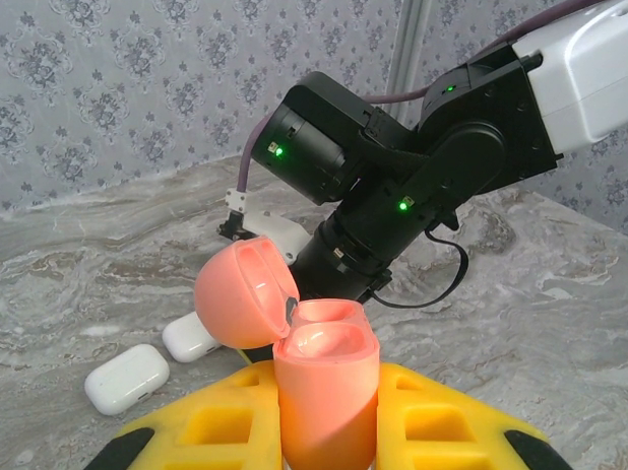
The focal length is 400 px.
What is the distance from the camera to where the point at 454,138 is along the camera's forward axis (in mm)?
211

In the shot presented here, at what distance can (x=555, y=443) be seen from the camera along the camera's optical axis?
325 millimetres

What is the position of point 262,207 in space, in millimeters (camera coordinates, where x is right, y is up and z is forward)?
(-72, 38, 560)

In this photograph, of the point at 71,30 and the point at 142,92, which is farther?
the point at 142,92

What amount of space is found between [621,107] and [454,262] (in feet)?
1.072

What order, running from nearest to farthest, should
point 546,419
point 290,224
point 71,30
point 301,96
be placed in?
point 301,96, point 290,224, point 546,419, point 71,30

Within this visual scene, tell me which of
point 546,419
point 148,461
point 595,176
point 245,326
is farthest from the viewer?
point 595,176

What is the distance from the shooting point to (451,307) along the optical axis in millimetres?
442

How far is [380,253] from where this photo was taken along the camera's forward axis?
0.261 metres

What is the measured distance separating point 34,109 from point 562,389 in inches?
26.22

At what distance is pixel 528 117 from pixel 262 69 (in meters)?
0.540

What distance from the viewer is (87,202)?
20.79 inches

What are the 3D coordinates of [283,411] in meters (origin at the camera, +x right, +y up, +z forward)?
(-0.006, -0.033, 0.073)

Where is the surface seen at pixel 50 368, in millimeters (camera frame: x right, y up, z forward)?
(-223, -113, 332)

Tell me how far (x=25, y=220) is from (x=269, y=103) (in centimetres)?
41.3

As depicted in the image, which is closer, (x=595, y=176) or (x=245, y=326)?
(x=245, y=326)

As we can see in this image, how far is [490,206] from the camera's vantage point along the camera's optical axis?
63.1cm

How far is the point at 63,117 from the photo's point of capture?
513 millimetres

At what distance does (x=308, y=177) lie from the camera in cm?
25.2

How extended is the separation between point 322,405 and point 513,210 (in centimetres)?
64.2

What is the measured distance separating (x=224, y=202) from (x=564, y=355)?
0.447 m

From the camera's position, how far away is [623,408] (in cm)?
35.8

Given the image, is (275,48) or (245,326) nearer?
(245,326)
